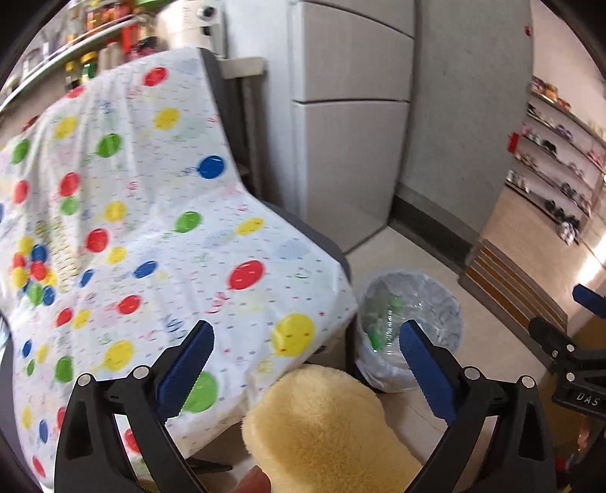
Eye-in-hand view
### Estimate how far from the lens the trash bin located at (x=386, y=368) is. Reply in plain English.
I'd say 14.9 inches.

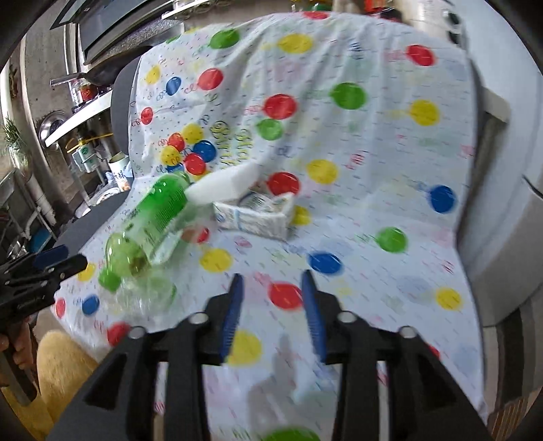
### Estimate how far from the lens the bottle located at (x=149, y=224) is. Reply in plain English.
I'd say 9.2 inches.

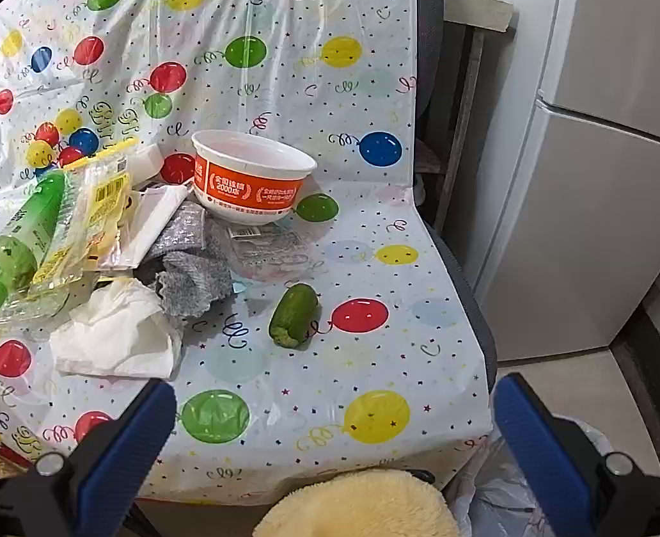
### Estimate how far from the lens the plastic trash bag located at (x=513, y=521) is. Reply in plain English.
I'd say 17.3 inches.

